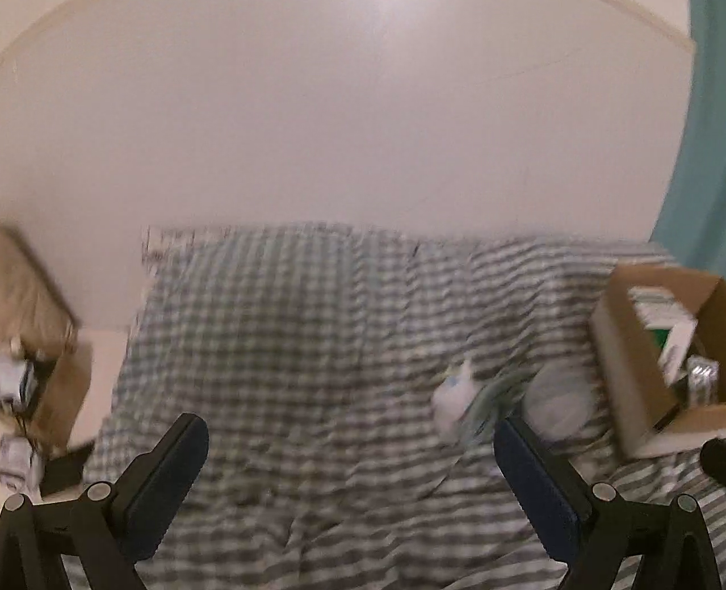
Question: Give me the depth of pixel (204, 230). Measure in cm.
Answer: 44.8

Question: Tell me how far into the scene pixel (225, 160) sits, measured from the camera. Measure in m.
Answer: 0.403

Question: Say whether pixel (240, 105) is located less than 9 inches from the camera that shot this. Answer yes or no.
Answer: No.

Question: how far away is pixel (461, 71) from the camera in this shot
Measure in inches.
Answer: 13.6

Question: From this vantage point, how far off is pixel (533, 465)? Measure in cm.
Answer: 7.7

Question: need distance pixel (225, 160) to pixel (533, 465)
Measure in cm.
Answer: 45.0

